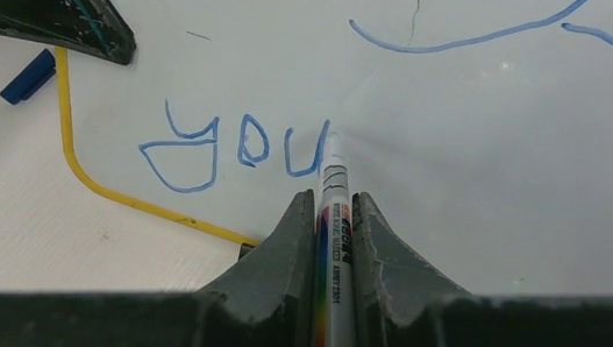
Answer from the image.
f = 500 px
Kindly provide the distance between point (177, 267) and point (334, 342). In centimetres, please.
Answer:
Point (177, 267) and point (334, 342) are 21.9cm apart.
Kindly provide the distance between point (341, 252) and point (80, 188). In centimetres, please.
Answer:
Point (341, 252) and point (80, 188) are 24.6cm apart.
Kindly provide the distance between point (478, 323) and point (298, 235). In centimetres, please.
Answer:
Point (478, 323) and point (298, 235) are 7.4cm apart.
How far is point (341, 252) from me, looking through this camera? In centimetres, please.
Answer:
The z-distance from the camera to point (341, 252) is 11.7cm.
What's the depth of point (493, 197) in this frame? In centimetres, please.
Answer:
The depth of point (493, 197) is 22.3cm.
